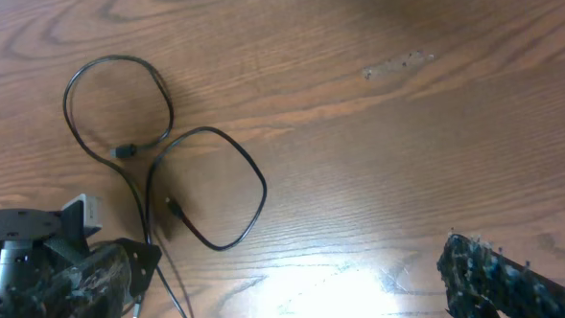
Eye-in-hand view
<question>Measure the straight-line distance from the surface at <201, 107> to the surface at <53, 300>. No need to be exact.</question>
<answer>383 millimeters.</answer>
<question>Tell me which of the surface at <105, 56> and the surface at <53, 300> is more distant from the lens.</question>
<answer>The surface at <105, 56>.</answer>
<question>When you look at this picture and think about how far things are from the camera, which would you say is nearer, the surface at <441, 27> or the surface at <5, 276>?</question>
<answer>The surface at <5, 276>.</answer>
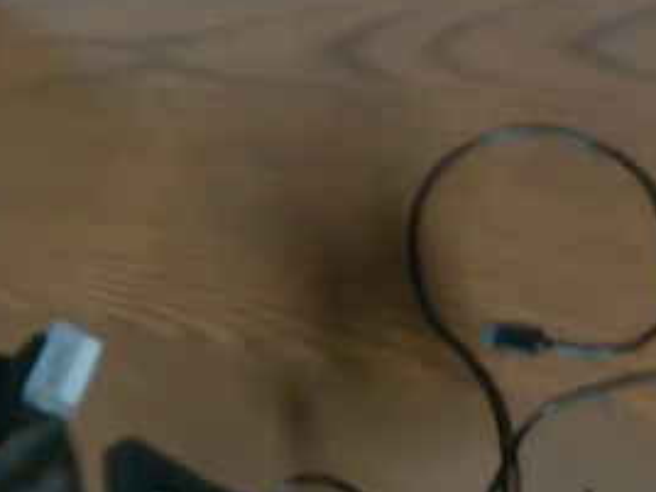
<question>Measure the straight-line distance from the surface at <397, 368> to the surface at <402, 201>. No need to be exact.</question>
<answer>120 millimeters.</answer>
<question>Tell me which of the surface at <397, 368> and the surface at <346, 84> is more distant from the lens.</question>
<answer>The surface at <346, 84>.</answer>
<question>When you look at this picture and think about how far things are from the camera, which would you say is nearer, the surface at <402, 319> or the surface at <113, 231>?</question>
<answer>The surface at <402, 319>.</answer>
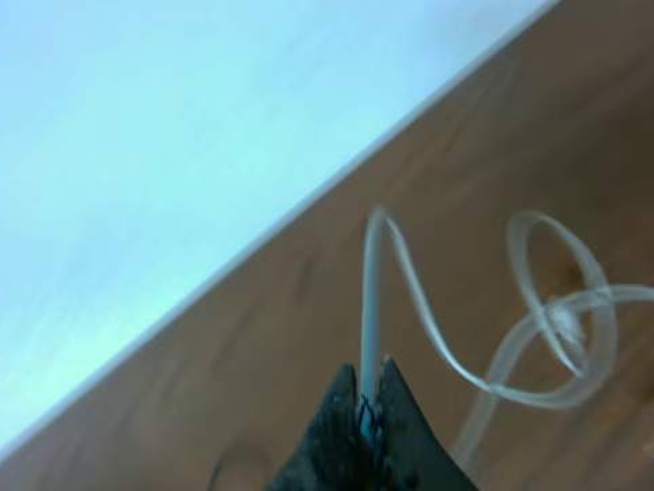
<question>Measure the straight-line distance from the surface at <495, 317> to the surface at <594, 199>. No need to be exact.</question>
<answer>114 millimeters.</answer>
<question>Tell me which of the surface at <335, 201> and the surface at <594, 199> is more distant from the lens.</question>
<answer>The surface at <335, 201>.</answer>
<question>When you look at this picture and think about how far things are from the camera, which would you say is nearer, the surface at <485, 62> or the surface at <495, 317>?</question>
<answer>The surface at <495, 317>.</answer>
